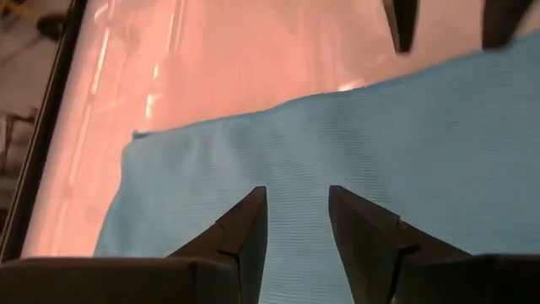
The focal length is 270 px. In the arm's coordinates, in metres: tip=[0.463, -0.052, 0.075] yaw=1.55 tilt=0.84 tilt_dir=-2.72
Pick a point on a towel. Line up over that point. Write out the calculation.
Towel: pixel (337, 152)
Going straight down, the gripper lands at: (340, 225)
Offset right in the picture ≈ 0.003 m
Offset up in the picture ≈ 0.048 m
Picture right, in the arm's axes = (cos(yaw), sin(yaw)) = (cos(1.55), sin(1.55)) = (0.021, 1.000)
Picture up, in the arm's axes = (-sin(yaw), cos(yaw)) = (-1.000, 0.021)
Move = offset right * picture right + offset up * picture up = 0.003 * (0.021, 1.000) + 0.048 * (-1.000, 0.021) = (-0.048, 0.004) m
Target = tip + move = (0.463, -0.052) + (-0.048, 0.004) = (0.415, -0.048) m
Length of the move = sqrt((-0.048)^2 + 0.004^2) = 0.048 m
Lined up already (within 0.02 m)? 0.048 >= 0.02, so no
